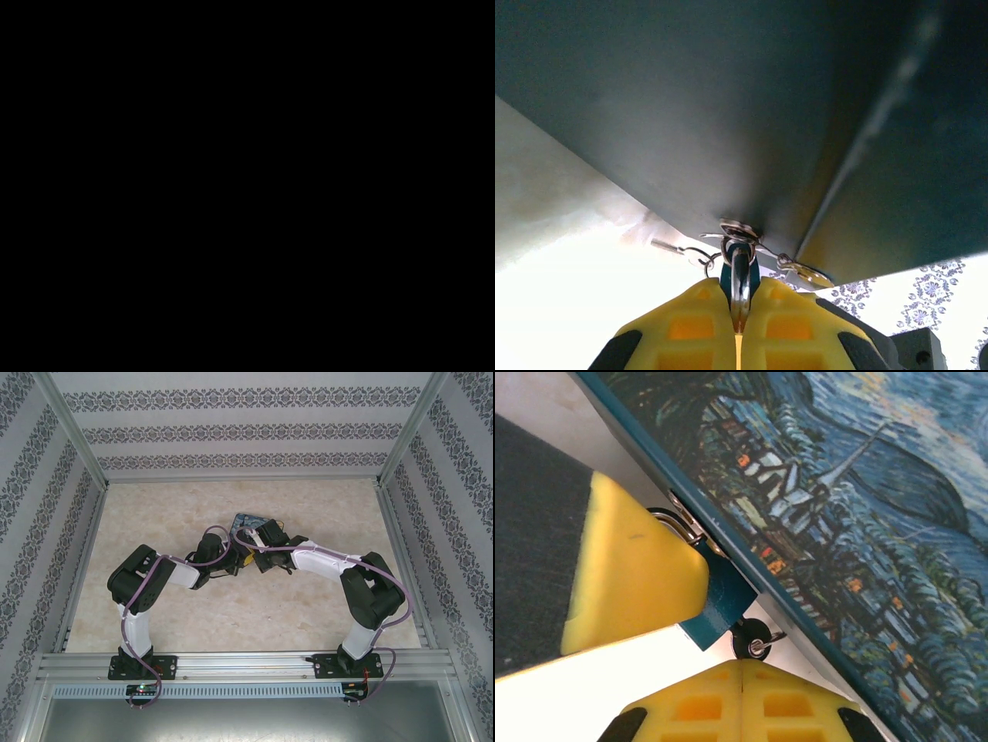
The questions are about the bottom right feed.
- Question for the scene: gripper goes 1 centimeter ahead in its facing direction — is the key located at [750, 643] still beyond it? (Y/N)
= Y
